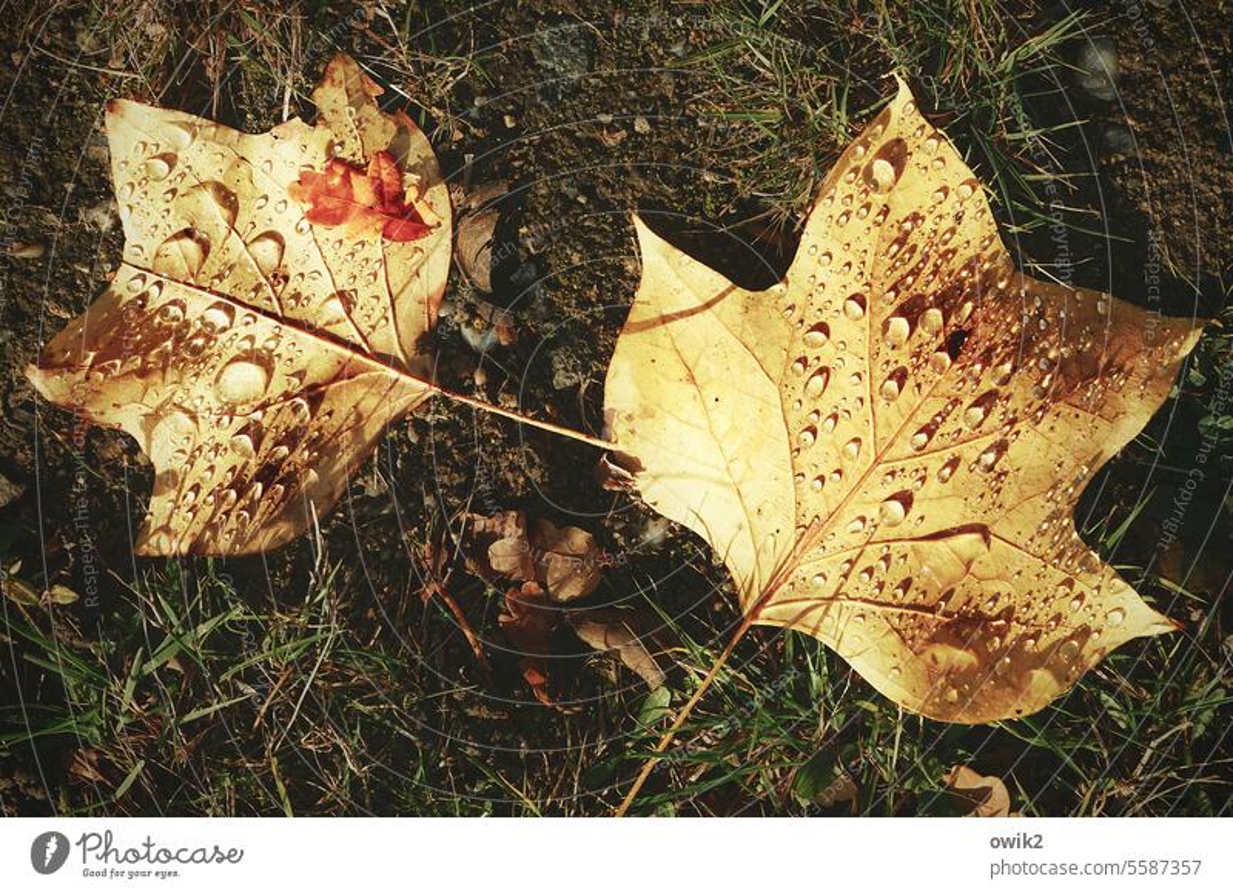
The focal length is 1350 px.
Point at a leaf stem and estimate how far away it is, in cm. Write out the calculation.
Pixel: (686, 711)
Opposite edges: (617, 816), (762, 600)
Size in pixels = √((762 - 617)² + (816 - 600)²) = 260 px
Real size ≈ 5.3 cm
Distance = focal length × real size / size in pixels = 1350 × 5.3 / 260 = 27.5 cm
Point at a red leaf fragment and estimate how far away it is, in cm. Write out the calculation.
Pixel: (361, 198)
Opposite edges: (292, 184), (430, 227)
Size in pixels = √((430 - 292)² + (227 - 184)²) = 145 px
Real size ≈ 3.0 cm
Distance = focal length × real size / size in pixels = 1350 × 3.0 / 145 = 27.9 cm
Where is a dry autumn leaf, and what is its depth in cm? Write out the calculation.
Pixel: (896, 435)
Opposite edges: (643, 225), (1087, 663)
Size in pixels = √((1087 - 643)² + (663 - 225)²) = 624 px
Real size ≈ 12.0 cm
Distance = focal length × real size / size in pixels = 1350 × 12.0 / 624 = 26.0 cm
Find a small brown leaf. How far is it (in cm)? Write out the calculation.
Pixel: (534, 554)
Opposite edges: (467, 535), (600, 574)
Size in pixels = √((600 - 467)² + (574 - 535)²) = 139 px
Real size ≈ 2.8 cm
Distance = focal length × real size / size in pixels = 1350 × 2.8 / 139 = 27.2 cm
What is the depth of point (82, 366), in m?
0.276
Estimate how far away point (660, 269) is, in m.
0.260
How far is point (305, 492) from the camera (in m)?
0.278
